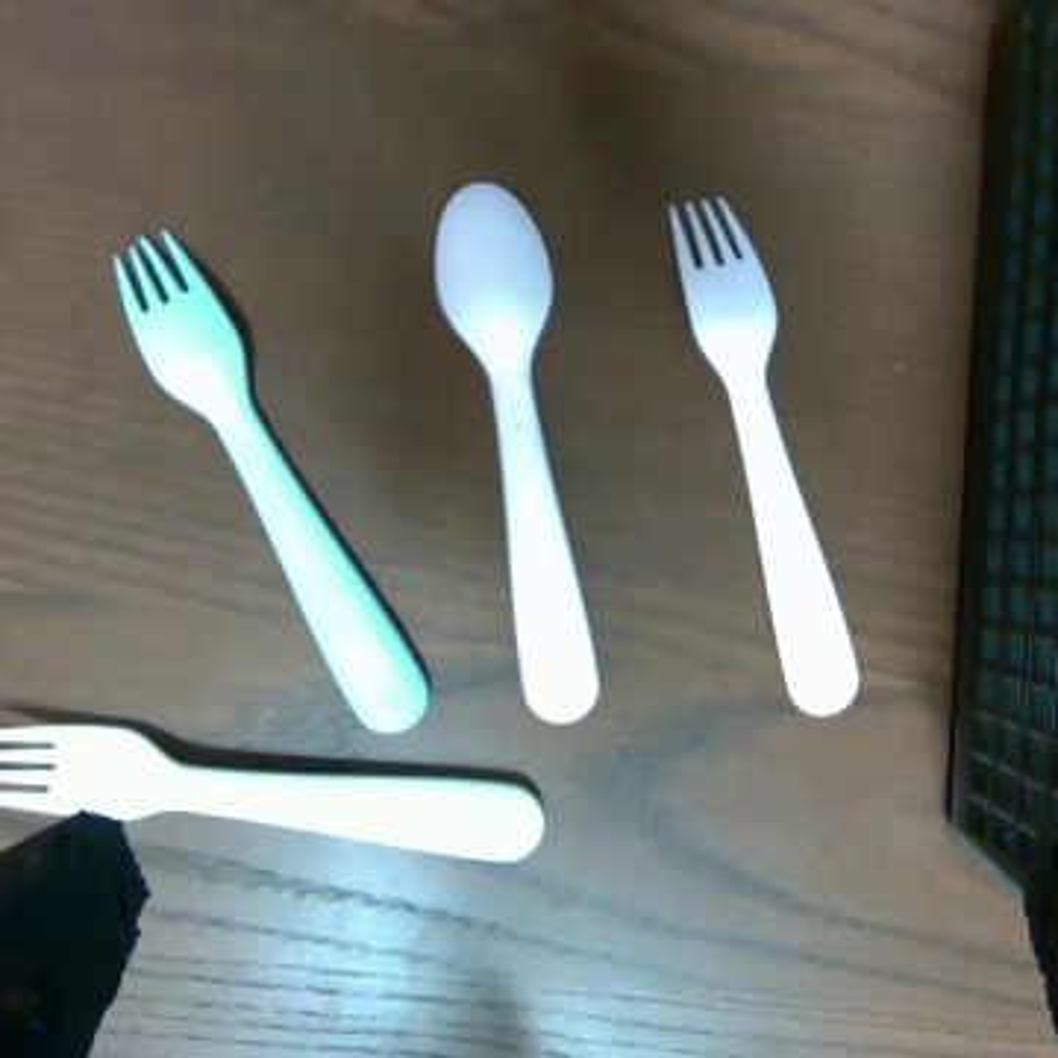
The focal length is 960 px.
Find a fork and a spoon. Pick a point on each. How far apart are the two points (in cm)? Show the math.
Fork: at (724, 277), depth ≈ 28.4 cm
Spoon: at (489, 248), depth ≈ 27.7 cm
Offset in the image plane ≈ 7.0 cm
Depth offset = 28.4 - 27.7 = 0.7 cm
Distance = √(offset in the image plane² + depth offset²) = √(7.0² + 0.7²) = 7.0 cm
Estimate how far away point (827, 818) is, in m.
0.289
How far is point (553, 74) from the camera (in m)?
0.287
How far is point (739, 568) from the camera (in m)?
0.288
